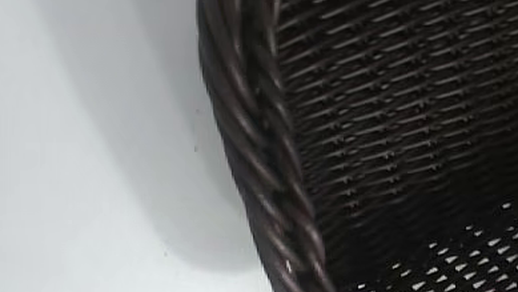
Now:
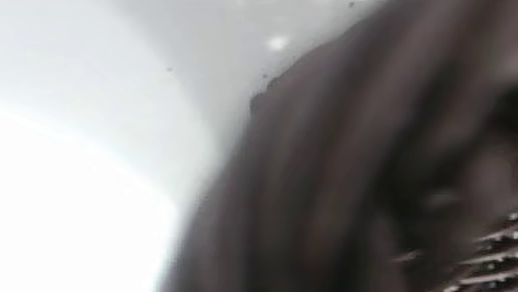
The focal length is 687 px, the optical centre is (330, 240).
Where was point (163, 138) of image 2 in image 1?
[150, 28]
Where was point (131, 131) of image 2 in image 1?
[130, 24]
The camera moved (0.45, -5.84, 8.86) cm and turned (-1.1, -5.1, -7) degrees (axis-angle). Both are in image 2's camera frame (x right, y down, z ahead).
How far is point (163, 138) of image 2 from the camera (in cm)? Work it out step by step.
In image 1: (150, 28)
Lens distortion: small
Without the rotation = (150, 28) rotated by (1.1, 5.1, 7) degrees = (240, 1)
Shift in y = 1 - 138 = -137 px
Pixels from centre = 1 - 240 = -239 px
Depth = (focal length * move down - pixels from centre * move ahead) / shift = (687 * (-5.84) - (-239) * 8.86) / (-137) = (-4012.08 - (-2117.54)) / (-137) = -1894.54 / (-137) = 13.8 cm
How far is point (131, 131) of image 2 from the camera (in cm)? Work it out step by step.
In image 1: (130, 24)
Lens distortion: small
Without the rotation = (130, 24) rotated by (1.1, 5.1, 7) degrees = (222, -5)
Shift in y = -5 - 131 = -136 px
Pixels from centre = -5 - 240 = -245 px
Depth = (focal length * move down - pixels from centre * move ahead) / shift = (687 * (-5.84) - (-245) * 8.86) / (-136) = (-4012.08 - (-2170.7)) / (-136) = -1841.38 / (-136) = 13.5 cm
